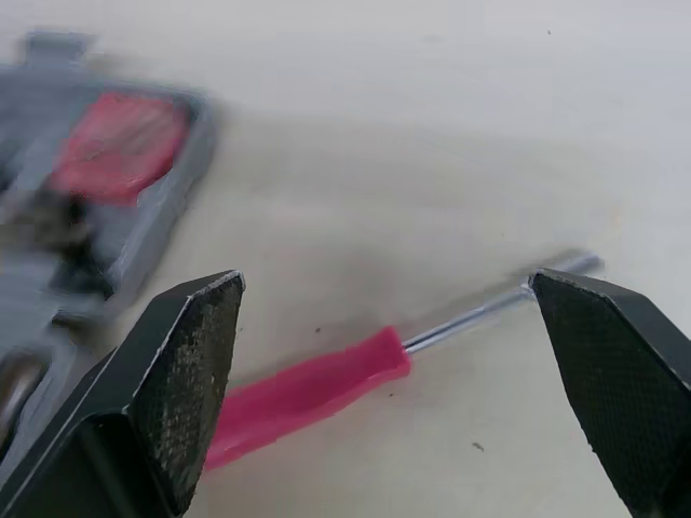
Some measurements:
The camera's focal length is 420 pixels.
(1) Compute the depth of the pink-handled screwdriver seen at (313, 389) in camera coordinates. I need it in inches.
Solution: Depth: 5.6 in.
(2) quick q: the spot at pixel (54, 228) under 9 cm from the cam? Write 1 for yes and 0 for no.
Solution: 0
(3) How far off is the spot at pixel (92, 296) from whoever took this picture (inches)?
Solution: Maybe 6.5 in.
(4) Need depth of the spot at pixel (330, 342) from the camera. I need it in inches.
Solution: I'd say 6.3 in.
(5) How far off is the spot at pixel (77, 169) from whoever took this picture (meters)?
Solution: About 0.193 m from the camera.
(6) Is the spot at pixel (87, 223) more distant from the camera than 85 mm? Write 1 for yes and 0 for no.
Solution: 1
